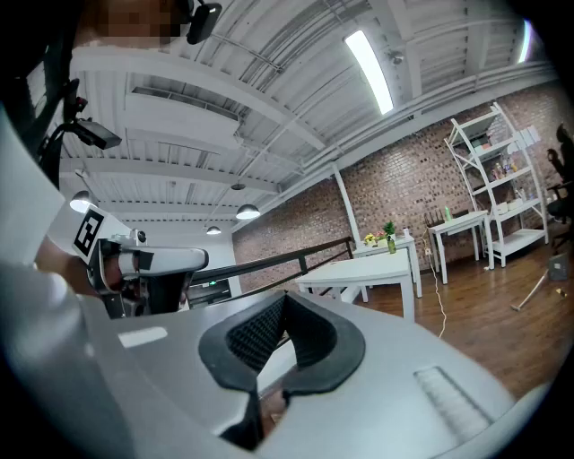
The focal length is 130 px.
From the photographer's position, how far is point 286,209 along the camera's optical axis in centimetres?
324.3

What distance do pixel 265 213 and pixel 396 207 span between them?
306.9 centimetres

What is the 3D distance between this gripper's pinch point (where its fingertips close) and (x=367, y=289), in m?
2.005

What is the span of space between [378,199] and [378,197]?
0.033 meters

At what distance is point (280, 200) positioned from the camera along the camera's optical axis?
130.72 inches

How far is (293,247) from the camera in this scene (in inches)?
120.79

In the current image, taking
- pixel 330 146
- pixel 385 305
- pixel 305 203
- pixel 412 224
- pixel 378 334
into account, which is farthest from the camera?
pixel 305 203

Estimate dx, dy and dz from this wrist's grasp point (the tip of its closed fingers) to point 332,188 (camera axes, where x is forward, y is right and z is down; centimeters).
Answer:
(240.7, 87.7, -80.6)

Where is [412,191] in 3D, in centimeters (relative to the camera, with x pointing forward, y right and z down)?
(156.4, 185.6, -53.6)

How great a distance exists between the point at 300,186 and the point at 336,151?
3.508 feet

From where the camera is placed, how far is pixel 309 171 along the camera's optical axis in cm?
267.7

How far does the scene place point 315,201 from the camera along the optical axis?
2742 mm

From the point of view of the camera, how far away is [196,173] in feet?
7.439

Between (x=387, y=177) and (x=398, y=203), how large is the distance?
465 mm

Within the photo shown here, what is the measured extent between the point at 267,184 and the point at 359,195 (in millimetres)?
2184

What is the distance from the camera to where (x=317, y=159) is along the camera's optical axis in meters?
2.435

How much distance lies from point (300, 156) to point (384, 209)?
6.107 ft

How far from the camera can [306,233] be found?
2862 mm

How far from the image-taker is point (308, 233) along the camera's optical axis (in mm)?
2817

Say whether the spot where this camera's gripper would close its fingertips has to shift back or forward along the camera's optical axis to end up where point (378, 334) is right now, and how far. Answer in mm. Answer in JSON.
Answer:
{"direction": "back", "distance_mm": 54}

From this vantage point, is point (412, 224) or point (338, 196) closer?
point (412, 224)

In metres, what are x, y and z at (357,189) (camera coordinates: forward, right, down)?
(2.152, 1.209, -0.654)

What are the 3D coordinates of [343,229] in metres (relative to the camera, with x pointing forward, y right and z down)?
(2.355, 1.006, 0.032)

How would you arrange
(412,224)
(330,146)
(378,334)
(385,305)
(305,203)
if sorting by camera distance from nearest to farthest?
(378,334) → (385,305) → (412,224) → (330,146) → (305,203)

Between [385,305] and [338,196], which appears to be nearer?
[385,305]

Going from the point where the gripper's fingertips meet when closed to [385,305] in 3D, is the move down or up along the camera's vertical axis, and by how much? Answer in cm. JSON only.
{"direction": "down", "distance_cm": 73.6}

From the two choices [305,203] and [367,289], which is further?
[305,203]
